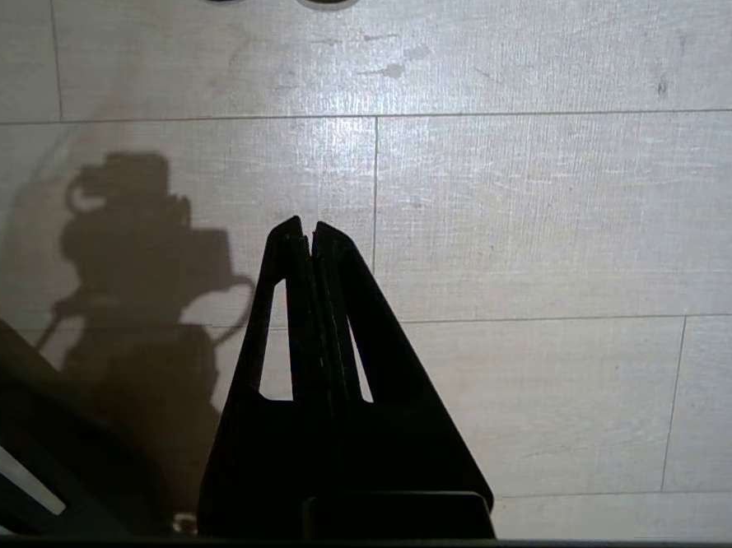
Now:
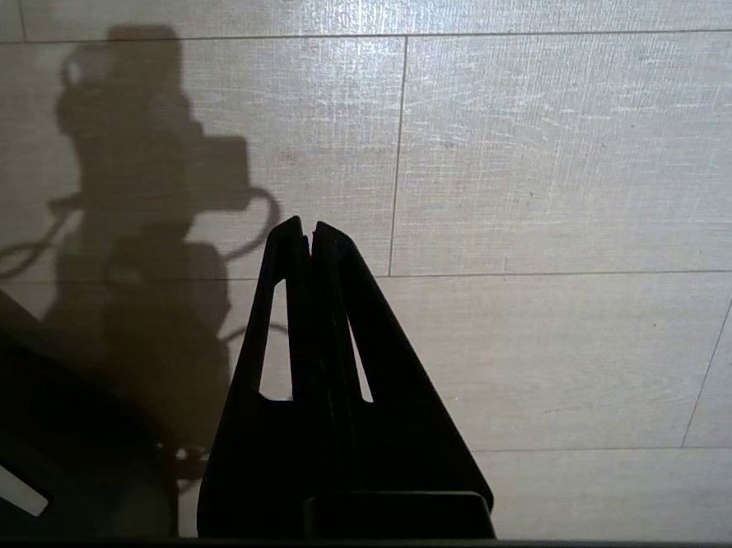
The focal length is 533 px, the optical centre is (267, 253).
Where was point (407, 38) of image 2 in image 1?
[377, 118]
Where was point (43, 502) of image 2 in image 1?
[61, 505]
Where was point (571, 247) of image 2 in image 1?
[532, 294]
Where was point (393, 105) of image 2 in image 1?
[369, 172]
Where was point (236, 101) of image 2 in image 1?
[236, 169]
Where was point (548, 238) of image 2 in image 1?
[511, 286]
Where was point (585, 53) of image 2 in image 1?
[524, 130]
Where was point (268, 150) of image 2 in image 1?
[262, 210]
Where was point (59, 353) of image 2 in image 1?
[69, 399]
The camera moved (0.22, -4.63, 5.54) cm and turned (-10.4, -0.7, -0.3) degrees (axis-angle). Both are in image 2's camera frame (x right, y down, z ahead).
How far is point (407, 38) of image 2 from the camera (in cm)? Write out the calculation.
In image 1: (377, 118)
Lens distortion: small
Corrected for the turn = (377, 118) rotated by (10.4, 0.7, 0.3) degrees = (392, 9)
Disparity in y = 9 - 38 = -29 px
Pixels from centre = 9 - 253 = -244 px
Depth = (focal length · move down - pixels from centre · move ahead) / disparity = (533 · (-4.63) - (-244) · 5.54) / (-29) = (-2467.79 - (-1351.76)) / (-29) = -1116.03 / (-29) = 38.5 cm
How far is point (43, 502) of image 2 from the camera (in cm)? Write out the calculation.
In image 1: (61, 505)
Lens distortion: small
Corrected for the turn = (61, 505) rotated by (10.4, 0.7, 0.3) degrees = (80, 393)
Disparity in y = 393 - 502 = -109 px
Pixels from centre = 393 - 253 = 140 px
Depth = (focal length · move down - pixels from centre · move ahead) / disparity = (533 · (-4.63) - 140 · 5.54) / (-109) = (-2467.79 - 775.6) / (-109) = -3243.39 / (-109) = 29.8 cm
